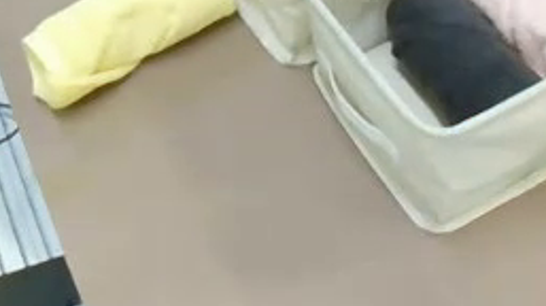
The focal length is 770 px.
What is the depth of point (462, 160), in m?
0.547
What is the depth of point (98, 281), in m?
0.662
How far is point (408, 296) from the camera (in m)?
0.601
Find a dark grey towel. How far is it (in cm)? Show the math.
Pixel: (453, 52)
Endpoints: (413, 82), (488, 19)
Apparent size = √((488 - 413)² + (82 - 19)²) = 98 px
True size ≈ 9.0 cm
Distance = focal length × true size / apparent size = 770 × 9.0 / 98 = 70.7 cm
